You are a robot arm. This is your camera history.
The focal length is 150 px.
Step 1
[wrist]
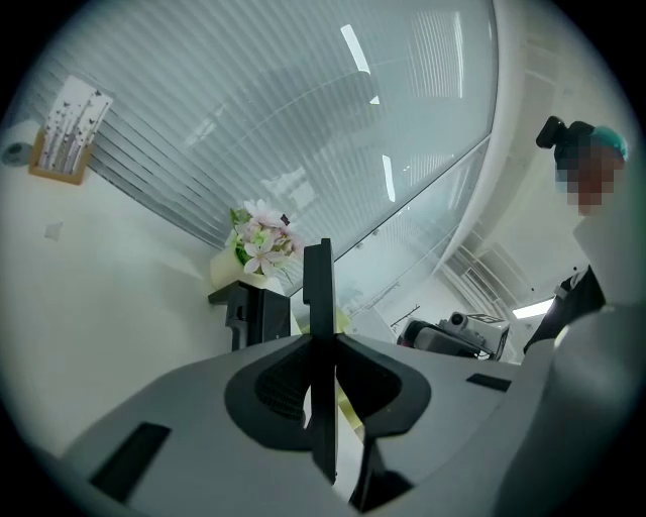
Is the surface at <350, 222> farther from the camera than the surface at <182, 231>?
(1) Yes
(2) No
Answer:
(1) Yes
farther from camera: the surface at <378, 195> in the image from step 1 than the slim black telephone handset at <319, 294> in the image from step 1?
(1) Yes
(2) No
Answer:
(1) Yes
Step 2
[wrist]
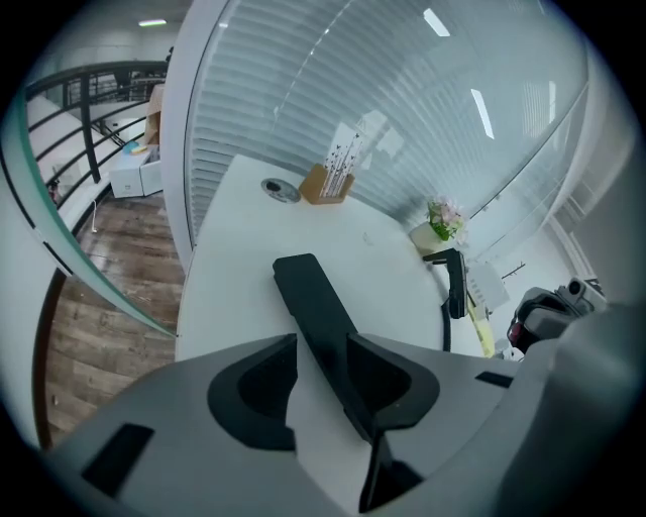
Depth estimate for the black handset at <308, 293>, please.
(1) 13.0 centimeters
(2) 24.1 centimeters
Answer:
(1) 13.0 centimeters
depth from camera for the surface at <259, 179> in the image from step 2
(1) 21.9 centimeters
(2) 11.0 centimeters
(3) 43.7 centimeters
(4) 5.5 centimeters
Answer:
(1) 21.9 centimeters
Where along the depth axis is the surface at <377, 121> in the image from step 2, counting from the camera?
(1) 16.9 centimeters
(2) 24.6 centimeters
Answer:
(2) 24.6 centimeters
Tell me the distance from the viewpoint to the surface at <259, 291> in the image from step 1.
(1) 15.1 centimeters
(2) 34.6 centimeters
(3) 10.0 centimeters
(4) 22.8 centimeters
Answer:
(4) 22.8 centimeters
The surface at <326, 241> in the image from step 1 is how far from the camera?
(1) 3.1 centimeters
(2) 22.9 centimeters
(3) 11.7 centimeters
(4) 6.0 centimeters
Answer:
(3) 11.7 centimeters
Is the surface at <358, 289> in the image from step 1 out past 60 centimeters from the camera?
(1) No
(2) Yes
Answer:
(2) Yes
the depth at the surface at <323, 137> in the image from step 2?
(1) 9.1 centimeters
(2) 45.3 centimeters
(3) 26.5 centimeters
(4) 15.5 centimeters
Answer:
(3) 26.5 centimeters
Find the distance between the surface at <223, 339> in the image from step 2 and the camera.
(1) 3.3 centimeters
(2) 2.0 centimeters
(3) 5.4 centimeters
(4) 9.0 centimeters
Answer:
(4) 9.0 centimeters
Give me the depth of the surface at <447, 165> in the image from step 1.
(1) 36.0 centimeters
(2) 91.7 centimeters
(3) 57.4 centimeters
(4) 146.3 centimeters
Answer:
(3) 57.4 centimeters
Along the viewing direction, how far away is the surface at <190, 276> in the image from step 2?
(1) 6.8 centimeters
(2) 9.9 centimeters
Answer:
(2) 9.9 centimeters
